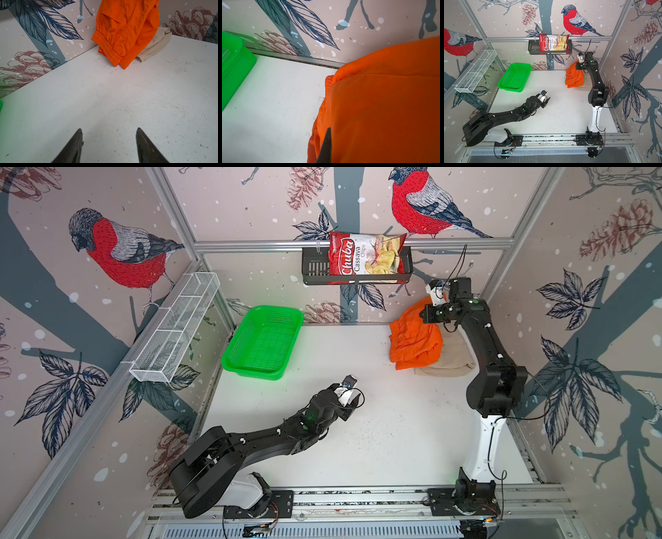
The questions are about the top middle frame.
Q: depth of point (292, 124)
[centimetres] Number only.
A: 33.6
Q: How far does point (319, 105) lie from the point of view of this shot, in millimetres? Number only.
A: 335
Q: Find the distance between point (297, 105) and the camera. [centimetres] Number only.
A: 35.5
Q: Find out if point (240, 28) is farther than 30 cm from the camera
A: Yes.
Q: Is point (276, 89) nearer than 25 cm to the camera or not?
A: No.
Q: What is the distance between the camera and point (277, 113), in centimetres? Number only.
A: 36.4
